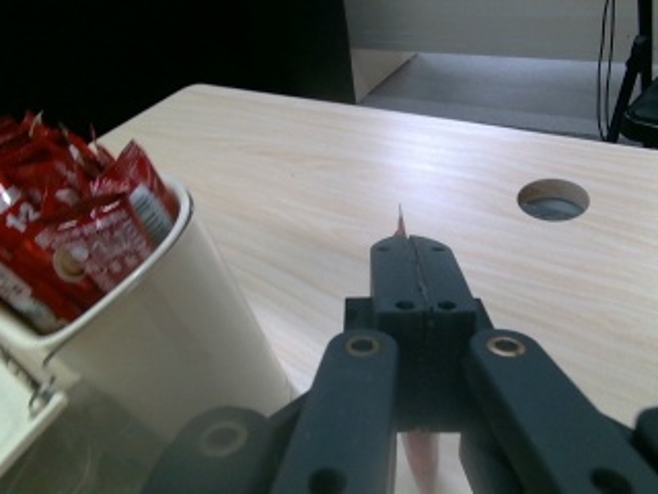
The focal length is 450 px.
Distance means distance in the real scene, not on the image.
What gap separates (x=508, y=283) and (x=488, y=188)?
101 mm

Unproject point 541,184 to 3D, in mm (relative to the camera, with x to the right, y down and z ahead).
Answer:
(167, -49, 336)

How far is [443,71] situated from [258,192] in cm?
194.1

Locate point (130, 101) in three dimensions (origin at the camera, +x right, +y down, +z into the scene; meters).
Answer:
(-0.574, -0.423, 1.351)

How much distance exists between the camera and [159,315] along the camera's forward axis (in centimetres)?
15.5

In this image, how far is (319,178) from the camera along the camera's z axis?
0.41 m

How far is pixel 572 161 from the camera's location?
0.34m

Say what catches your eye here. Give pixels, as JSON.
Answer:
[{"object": "sachet", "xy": [401, 219]}]

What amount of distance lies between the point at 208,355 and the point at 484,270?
7.23 inches

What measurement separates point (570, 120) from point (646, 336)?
5.188ft

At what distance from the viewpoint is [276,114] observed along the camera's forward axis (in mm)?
538

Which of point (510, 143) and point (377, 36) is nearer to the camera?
point (510, 143)

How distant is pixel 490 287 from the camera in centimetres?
27.3

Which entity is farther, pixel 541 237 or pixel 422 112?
pixel 422 112

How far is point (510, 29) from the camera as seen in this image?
1402 mm

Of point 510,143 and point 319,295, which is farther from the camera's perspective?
point 510,143

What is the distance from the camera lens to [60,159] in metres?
0.18

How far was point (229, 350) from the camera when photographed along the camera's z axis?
0.620 ft
